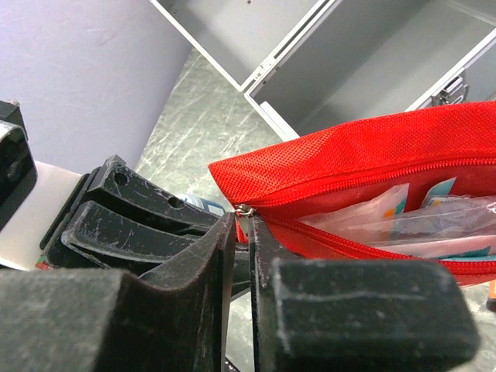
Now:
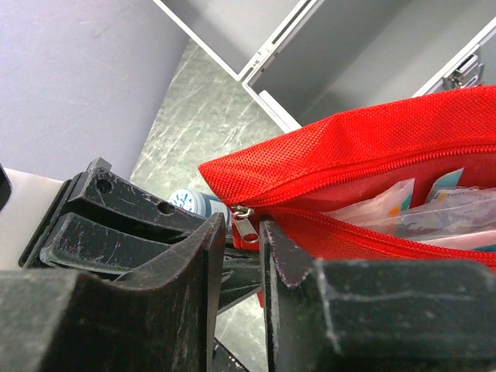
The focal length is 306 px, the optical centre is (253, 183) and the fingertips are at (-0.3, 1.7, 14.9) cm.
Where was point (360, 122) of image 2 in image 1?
[363, 133]
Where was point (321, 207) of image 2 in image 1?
[321, 208]
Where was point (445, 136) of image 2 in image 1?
[441, 148]
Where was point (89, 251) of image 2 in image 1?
[105, 236]
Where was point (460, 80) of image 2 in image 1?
[447, 99]
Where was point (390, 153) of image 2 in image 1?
[390, 163]
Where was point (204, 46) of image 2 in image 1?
[209, 57]
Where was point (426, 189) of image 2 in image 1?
[420, 195]
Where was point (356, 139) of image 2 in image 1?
[360, 149]
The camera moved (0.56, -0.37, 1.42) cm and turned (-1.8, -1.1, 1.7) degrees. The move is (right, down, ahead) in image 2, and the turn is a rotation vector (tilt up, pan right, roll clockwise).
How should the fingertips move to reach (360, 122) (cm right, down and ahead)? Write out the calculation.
In image 1: (363, 133)
Lens distortion: small
Without the rotation = (363, 133) rotated by (1.8, 1.1, -1.7) degrees = (369, 119)
Parallax in x = 369 - 360 = 9 px, too small to triangulate
Depth by eye ≈ 13.2 cm
Right of the camera = (x - centre x) · depth / focal length = (360 - 253) · 13.2 / 306 = 4.6 cm
Down from the camera = (y - centre y) · depth / focal length = (122 - 183) · 13.2 / 306 = -2.6 cm
From the fingertips = (right, down, depth) - fingertips = (4.6, -2.6, 13.2) - (-0.3, 1.7, 14.9) = (4.9, -4.3, -1.7) cm
Is that point where the fingertips would close? no
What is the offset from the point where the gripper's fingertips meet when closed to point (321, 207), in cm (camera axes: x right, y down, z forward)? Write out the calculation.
In image 1: (321, 208)
Lens distortion: small, but the parallax is too slight for a reliable depth
Depth by eye ≈ 14.9 cm
Right of the camera = (x - centre x) · depth / focal length = (321 - 253) · 14.9 / 306 = 3.3 cm
Down from the camera = (y - centre y) · depth / focal length = (207 - 183) · 14.9 / 306 = 1.2 cm
From the fingertips = (right, down, depth) - fingertips = (3.3, 1.2, 14.9) - (-0.3, 1.7, 14.9) = (3.6, -0.5, 0.0) cm
Is that point where the fingertips would close? maybe
